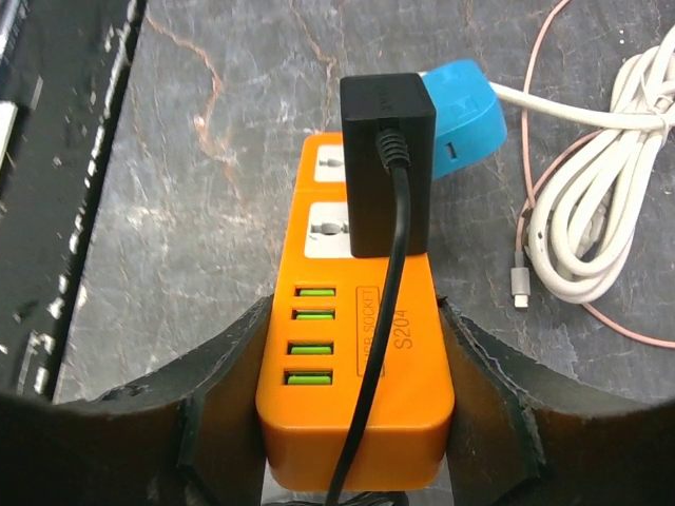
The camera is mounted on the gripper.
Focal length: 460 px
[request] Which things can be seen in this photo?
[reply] A power strip, a black power adapter, a blue plug, a coiled white cable and a thin pinkish cable are in view, along with gripper fingers.
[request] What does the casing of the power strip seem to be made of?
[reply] Hard plastic
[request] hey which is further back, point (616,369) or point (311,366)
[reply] point (616,369)
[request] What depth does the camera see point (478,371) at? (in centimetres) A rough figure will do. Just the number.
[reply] 9
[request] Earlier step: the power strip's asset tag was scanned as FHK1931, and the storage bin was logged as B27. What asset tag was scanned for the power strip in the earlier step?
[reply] The asset tag scanned for the power strip was FHK1931.
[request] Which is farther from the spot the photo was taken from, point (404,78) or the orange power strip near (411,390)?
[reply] point (404,78)
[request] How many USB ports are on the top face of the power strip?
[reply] Four USB ports
